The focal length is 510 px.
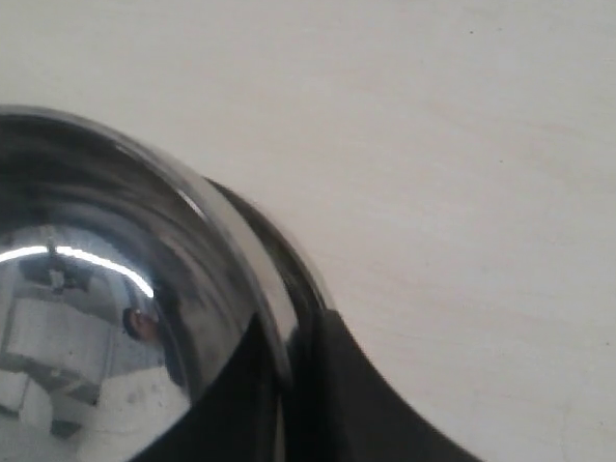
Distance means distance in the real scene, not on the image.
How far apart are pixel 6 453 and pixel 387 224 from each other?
147mm

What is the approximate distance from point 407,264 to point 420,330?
0.085 feet

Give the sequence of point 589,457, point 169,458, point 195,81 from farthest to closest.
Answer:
point 195,81 > point 589,457 > point 169,458

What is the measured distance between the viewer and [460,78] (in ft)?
0.658

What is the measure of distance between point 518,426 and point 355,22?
16.9 cm

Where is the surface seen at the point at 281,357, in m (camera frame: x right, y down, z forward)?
(-0.005, 0.023, 0.094)

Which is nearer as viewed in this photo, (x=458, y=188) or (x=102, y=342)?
(x=102, y=342)

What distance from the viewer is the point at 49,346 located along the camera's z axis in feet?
0.485

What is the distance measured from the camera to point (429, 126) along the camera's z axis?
0.663ft

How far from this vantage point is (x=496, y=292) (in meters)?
0.196

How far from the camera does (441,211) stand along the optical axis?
0.201 m

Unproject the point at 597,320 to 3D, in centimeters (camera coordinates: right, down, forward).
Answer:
(10.5, 3.2, 19.0)

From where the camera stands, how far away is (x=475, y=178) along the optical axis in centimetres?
19.9

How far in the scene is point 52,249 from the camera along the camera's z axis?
0.490ft

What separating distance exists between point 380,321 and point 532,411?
0.063 m

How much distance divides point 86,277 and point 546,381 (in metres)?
0.163

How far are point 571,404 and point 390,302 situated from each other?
0.238 ft

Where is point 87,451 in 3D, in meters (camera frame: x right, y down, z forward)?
(-0.062, 0.062, 0.146)

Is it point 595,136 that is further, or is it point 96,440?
point 595,136

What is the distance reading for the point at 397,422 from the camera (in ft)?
0.247

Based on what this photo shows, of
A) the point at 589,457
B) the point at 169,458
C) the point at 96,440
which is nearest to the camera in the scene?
the point at 169,458

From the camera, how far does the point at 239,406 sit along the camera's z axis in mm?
79

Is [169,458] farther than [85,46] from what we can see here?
No
